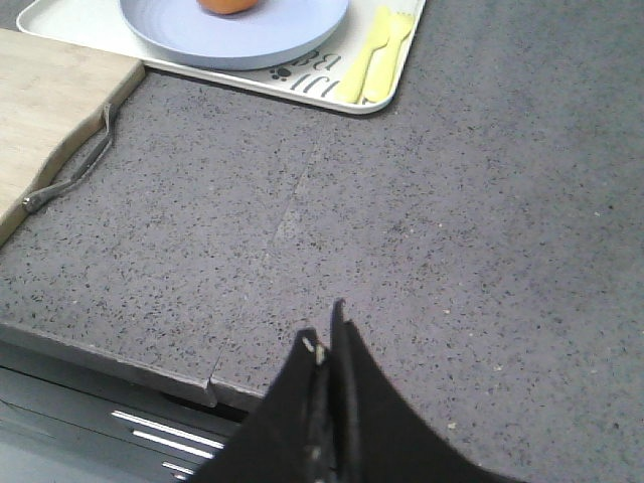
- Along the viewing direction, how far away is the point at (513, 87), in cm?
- 47.3 centimetres.
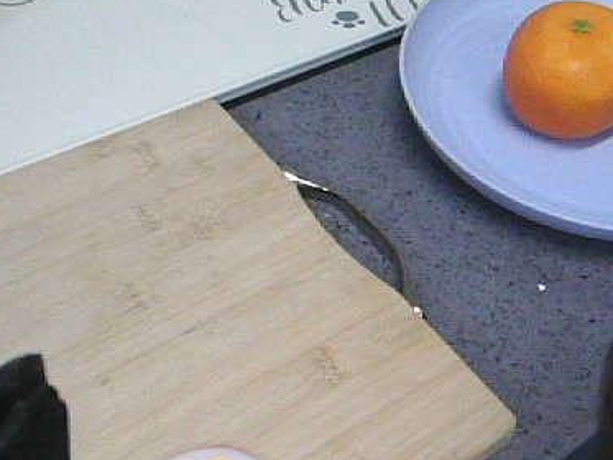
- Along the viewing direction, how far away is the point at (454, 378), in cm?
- 32.1 centimetres.
